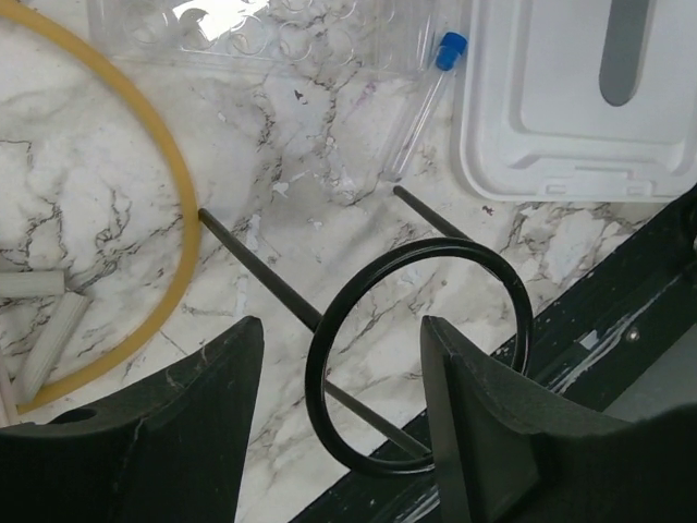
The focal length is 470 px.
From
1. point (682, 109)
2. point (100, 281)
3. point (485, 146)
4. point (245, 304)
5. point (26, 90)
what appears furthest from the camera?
point (682, 109)

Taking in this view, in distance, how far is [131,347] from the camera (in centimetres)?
23.2

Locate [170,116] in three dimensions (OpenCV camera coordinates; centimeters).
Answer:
(-8.0, -6.6, 21.6)

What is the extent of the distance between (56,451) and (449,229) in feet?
0.783

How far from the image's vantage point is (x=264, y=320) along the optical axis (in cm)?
25.7

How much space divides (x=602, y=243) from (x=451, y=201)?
0.139 m

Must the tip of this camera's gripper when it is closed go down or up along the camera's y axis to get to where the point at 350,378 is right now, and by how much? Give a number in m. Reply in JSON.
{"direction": "down", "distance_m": 0.050}

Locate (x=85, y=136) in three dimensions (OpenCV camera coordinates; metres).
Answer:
(-0.113, -0.054, 0.206)

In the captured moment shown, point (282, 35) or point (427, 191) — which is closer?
point (282, 35)

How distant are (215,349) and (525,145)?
0.780 ft

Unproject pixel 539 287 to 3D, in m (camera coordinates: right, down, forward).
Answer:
(0.134, 0.018, 0.325)

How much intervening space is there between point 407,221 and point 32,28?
193 mm

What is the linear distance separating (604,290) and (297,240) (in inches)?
9.62

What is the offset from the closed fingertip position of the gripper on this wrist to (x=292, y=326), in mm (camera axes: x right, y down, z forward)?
(-30, 15, 114)

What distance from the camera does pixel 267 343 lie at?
260mm

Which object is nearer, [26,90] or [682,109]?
[26,90]

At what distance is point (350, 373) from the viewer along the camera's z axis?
0.934ft

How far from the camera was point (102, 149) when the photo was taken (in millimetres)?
210

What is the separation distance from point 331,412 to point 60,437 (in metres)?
0.250

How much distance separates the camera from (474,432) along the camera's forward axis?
0.264ft

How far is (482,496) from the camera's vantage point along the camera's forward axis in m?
0.075

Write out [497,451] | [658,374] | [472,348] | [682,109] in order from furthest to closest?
[658,374] > [682,109] > [472,348] > [497,451]

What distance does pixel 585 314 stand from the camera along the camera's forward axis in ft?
1.144

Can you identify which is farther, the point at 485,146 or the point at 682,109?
the point at 682,109

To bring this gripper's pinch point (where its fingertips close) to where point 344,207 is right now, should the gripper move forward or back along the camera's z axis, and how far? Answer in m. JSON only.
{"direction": "forward", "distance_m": 0.109}

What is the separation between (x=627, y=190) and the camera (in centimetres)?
32.0

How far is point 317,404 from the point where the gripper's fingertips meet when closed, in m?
0.026
